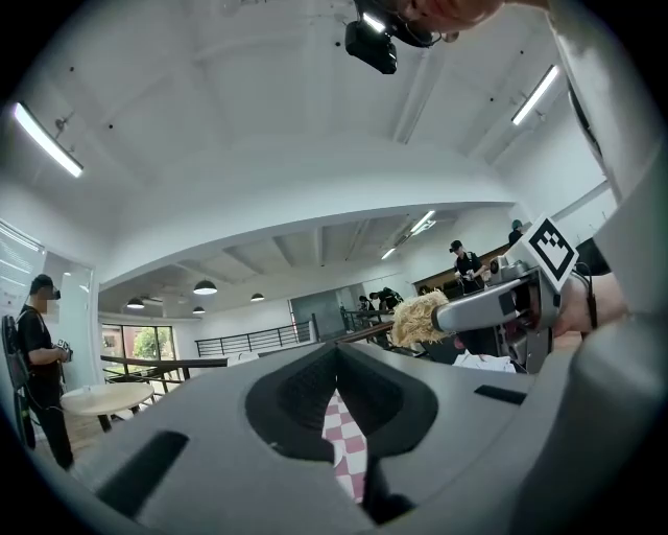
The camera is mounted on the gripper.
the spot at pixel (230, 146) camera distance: 178.1 cm.
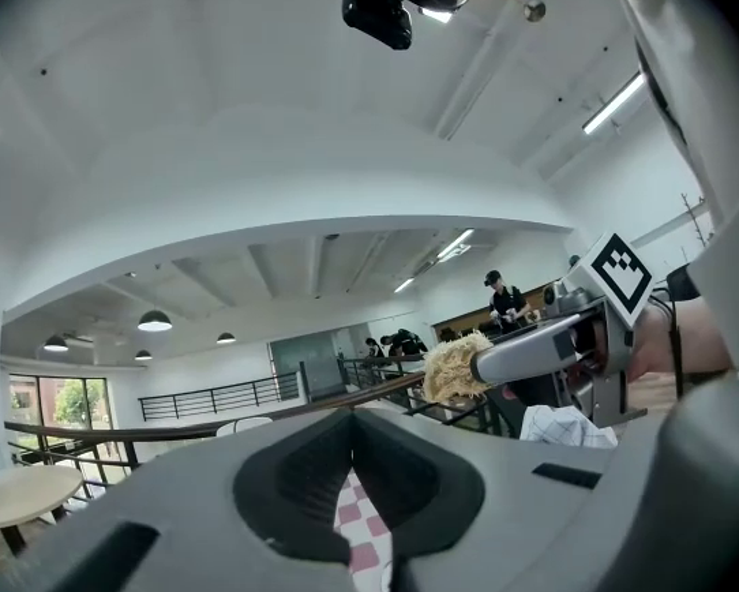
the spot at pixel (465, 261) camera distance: 610.3 cm.
